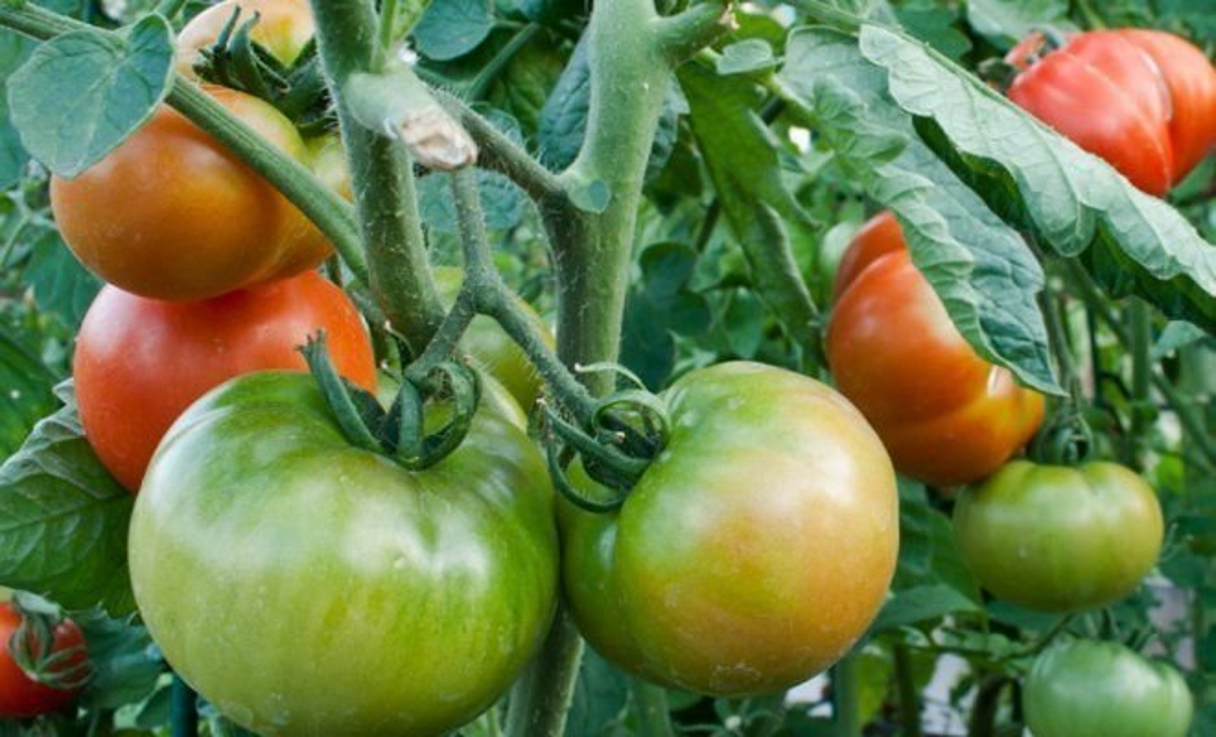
### Measure the straight-line distance from the tomato fruit at (x=739, y=537) to point (x=699, y=527). Roughly is fine.
1 cm

### Give me the range from the camera to the green leaf at (x=925, y=205). Roughly is fine.
54 cm

### Please tell me the depth of the curled tendril-like sepal at (x=402, y=411) as seen from the camera. Roughly is fine.
50 cm

### How far into the scene is the tomato fruit at (x=739, y=537), counting from the camera? Roughly is fine.
49 cm

### What's the straight distance from the ripe red tomato at (x=196, y=356) over to the green leaf at (x=925, y=205)? Roughly is fine.
19 cm

### Estimate, in the real 3D scene, the distance from point (x=564, y=122) to the curled tendril-like sepal at (x=402, y=411). Roughly is fine.
19 cm

